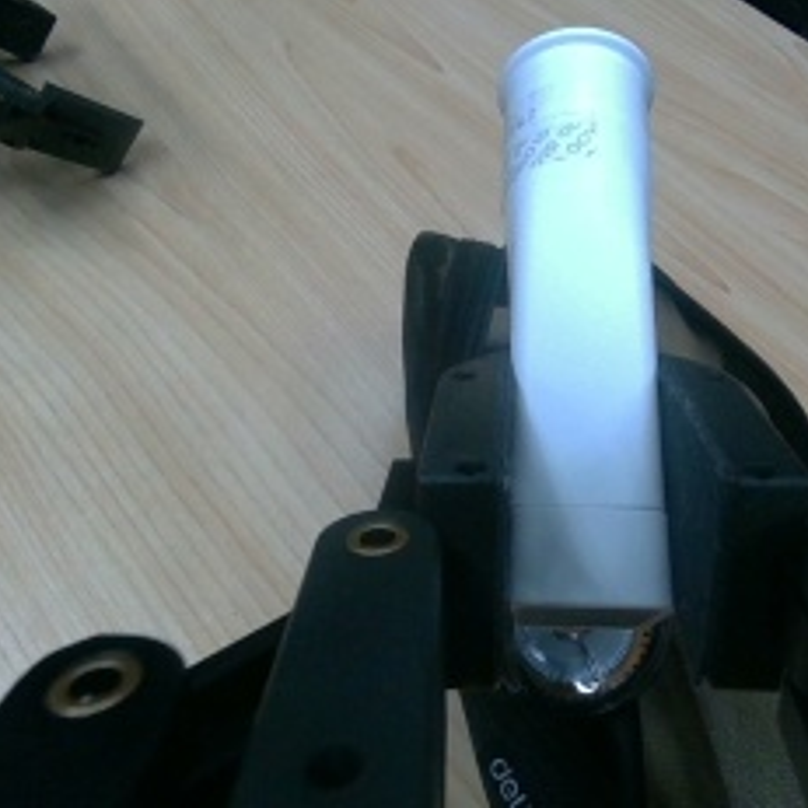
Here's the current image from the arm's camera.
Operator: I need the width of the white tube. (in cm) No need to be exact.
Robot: 2
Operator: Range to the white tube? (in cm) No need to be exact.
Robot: 10
